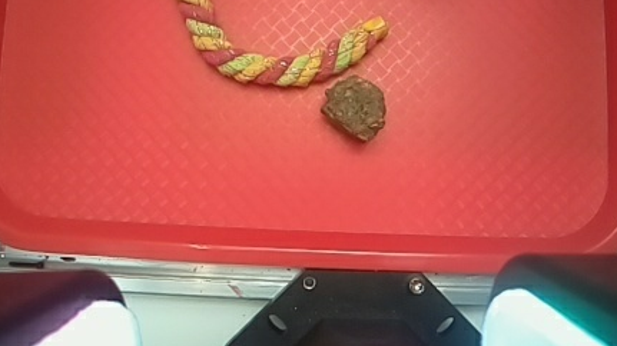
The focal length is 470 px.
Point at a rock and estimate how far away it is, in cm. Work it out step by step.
Pixel: (355, 106)
Opposite edges: (327, 93), (385, 122)
Size in the image = sqrt((385 - 327)^2 + (122 - 93)^2) = 65 px
Actual size ≈ 3.6 cm
Depth = focal length * actual size / size in the image = 470 * 3.6 / 65 = 26.0 cm
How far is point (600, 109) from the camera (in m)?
0.275
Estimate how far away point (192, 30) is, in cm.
28.1
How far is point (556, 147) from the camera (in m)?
0.275
